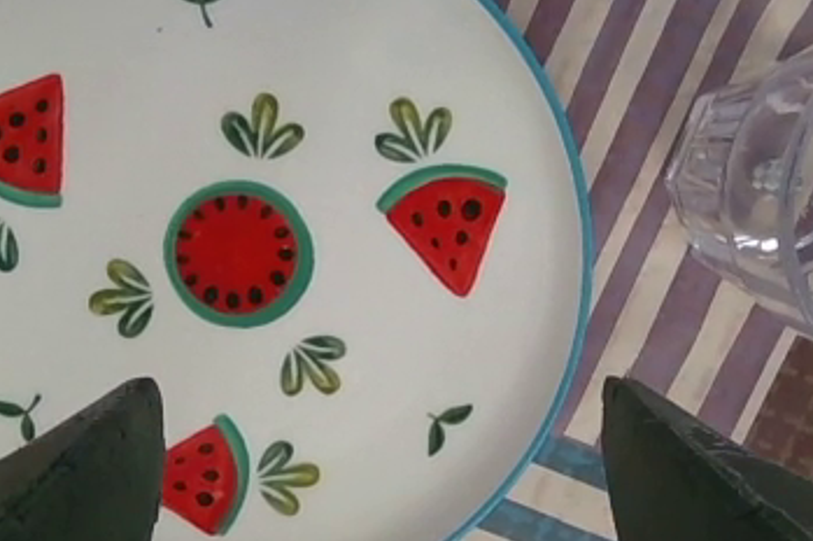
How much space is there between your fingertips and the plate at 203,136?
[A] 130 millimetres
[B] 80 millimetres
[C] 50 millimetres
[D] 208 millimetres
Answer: A
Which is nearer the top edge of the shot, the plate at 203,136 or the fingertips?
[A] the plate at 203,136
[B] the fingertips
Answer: A
